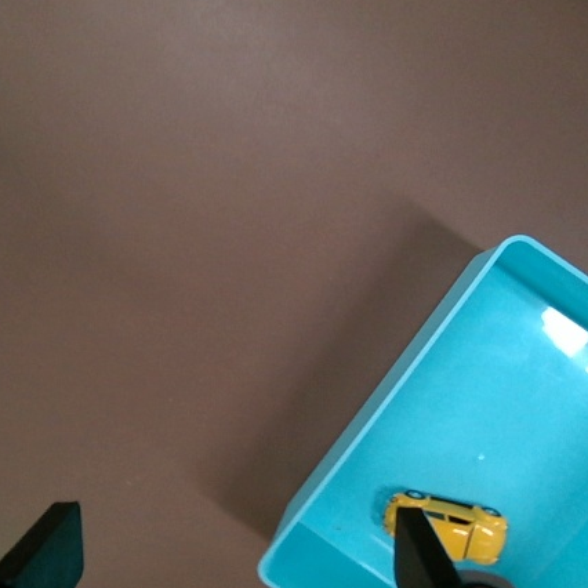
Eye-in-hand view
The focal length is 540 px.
**left/right + up/down from the tool axis to the car**
right: 0.181 meters and down: 0.153 meters

**Left or right: which way must the jaws travel to line up with the teal bin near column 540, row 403?**
right

**would 0.46 meters of forward travel leave the gripper short of the teal bin
Return a boolean.**
false

**Robot, how far forward along the gripper's pointing direction is the car from your fingertips?**
0.277 meters

